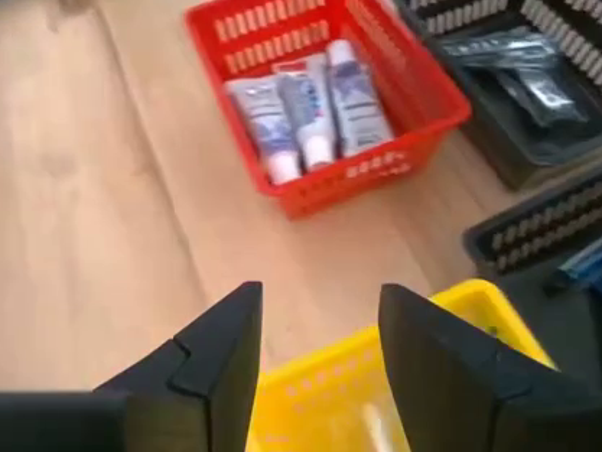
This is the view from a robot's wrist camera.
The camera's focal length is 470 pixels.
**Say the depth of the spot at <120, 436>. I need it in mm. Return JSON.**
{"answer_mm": 34}

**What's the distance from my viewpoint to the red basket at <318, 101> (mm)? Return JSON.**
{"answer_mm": 295}

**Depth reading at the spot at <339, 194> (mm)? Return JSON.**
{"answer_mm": 266}

